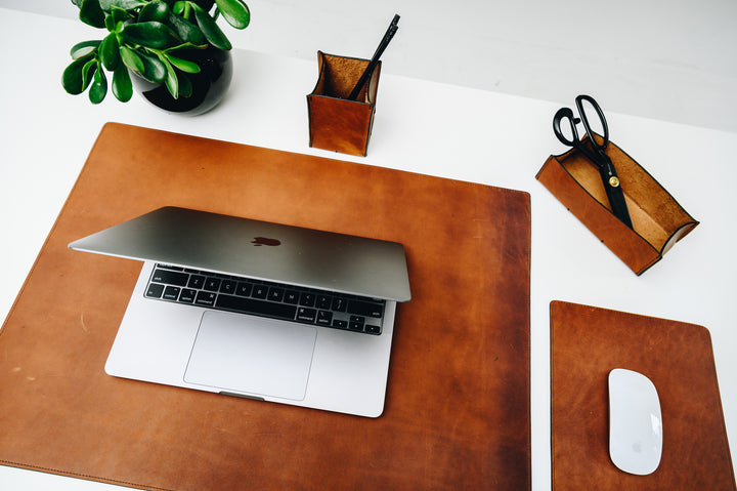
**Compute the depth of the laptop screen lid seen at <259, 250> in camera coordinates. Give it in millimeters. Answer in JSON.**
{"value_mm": 424}

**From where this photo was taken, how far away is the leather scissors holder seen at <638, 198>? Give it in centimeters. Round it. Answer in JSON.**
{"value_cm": 54}

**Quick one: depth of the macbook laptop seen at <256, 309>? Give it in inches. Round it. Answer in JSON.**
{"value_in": 18}

